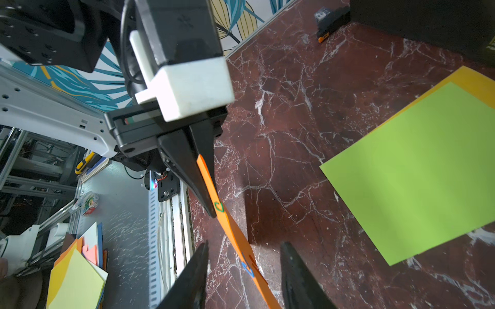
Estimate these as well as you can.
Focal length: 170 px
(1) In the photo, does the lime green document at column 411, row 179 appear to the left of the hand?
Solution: No
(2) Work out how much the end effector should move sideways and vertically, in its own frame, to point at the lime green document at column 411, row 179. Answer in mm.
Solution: 229 mm to the right / 50 mm down
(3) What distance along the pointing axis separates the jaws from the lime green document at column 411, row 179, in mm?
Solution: Approx. 136 mm
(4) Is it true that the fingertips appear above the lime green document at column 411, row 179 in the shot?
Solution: No
